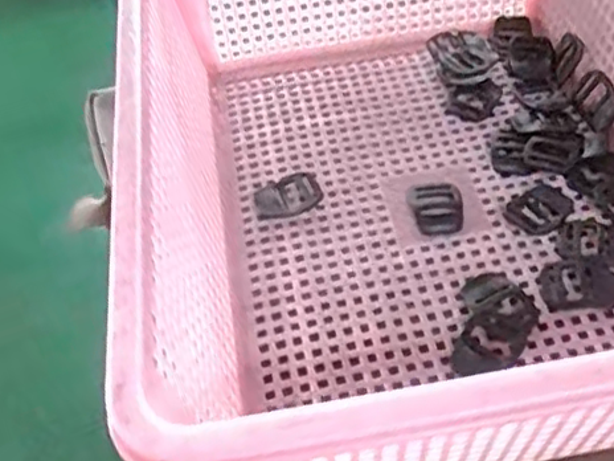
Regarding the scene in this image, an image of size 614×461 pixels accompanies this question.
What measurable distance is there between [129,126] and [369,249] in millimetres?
168

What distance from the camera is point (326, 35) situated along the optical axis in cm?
56.5

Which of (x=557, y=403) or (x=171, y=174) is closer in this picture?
(x=557, y=403)

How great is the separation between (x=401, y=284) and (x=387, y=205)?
0.059 m

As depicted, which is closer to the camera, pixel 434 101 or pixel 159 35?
pixel 159 35

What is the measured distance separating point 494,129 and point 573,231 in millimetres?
95

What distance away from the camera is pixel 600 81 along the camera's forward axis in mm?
490

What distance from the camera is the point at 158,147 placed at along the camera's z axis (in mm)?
359

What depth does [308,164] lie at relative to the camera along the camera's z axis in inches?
19.28

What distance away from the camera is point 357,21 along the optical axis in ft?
1.845

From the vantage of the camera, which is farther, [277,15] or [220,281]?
[277,15]

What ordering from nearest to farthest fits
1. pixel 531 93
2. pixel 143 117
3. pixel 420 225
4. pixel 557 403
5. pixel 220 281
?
pixel 557 403
pixel 143 117
pixel 220 281
pixel 420 225
pixel 531 93

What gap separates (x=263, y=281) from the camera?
0.429 meters

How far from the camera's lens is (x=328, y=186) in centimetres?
47.4

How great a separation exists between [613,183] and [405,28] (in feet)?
0.652

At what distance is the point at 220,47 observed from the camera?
1.839 feet

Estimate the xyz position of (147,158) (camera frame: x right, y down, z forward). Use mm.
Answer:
(-68, -32, 331)

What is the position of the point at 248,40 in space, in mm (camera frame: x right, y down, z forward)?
(-43, -140, 556)

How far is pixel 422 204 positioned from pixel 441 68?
0.443 feet

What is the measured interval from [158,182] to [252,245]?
121mm

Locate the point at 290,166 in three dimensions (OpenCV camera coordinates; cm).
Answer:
(-1.0, -4.2, 49.1)

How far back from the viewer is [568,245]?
42.4 centimetres

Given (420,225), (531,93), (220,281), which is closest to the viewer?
(220,281)
